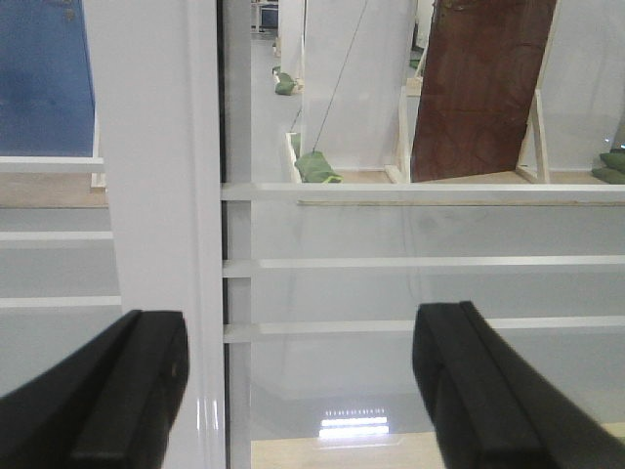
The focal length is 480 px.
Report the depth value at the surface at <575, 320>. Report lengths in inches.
16.6 in
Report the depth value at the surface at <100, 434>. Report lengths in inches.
3.0 in
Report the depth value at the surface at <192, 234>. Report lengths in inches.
14.2 in
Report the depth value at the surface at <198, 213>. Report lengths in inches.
13.9 in
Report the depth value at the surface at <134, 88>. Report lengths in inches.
12.2 in
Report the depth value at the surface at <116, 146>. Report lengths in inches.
12.9 in
